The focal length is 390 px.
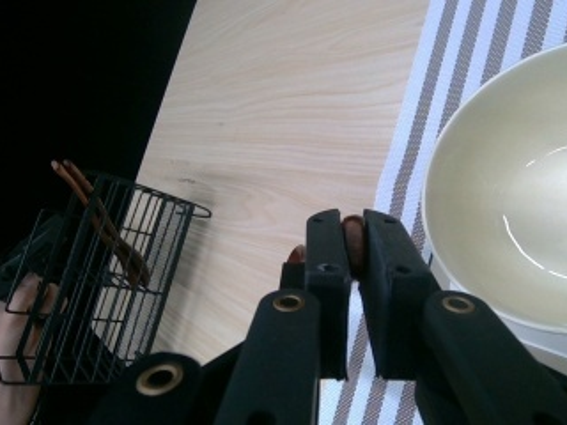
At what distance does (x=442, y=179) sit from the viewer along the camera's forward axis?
0.189 m

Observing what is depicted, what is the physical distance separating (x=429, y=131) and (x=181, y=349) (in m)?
0.343

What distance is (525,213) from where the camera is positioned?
0.652ft

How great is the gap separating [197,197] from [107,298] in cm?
26.3

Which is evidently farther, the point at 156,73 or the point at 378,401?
the point at 156,73

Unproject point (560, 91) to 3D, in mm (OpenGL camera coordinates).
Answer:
(129, 57, -169)

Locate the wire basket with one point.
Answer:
(100,284)

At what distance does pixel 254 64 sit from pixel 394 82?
0.231 m

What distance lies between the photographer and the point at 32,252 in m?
0.476

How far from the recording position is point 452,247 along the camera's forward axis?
0.586 ft

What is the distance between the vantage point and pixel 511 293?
6.62 inches

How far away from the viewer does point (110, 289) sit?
2.047ft

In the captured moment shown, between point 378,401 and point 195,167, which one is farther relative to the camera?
point 195,167

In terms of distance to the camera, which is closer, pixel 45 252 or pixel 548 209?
pixel 548 209

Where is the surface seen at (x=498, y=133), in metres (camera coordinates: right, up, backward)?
(0.111, 0.041, -0.190)

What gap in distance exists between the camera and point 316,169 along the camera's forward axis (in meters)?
0.353

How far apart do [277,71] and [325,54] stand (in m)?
0.075

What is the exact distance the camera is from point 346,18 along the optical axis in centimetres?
37.8

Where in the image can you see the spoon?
(295, 257)
